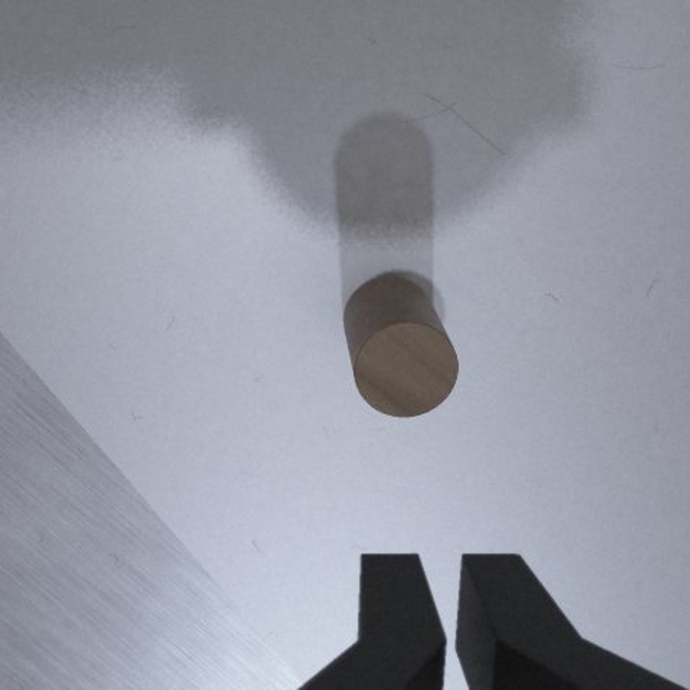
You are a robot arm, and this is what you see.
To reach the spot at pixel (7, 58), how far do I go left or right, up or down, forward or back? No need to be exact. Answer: Approximately 110 mm left, 63 mm up and 249 mm forward.
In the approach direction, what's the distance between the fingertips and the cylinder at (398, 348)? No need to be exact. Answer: The cylinder at (398, 348): 197 mm.
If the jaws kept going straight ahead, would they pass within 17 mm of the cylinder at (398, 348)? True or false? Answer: false
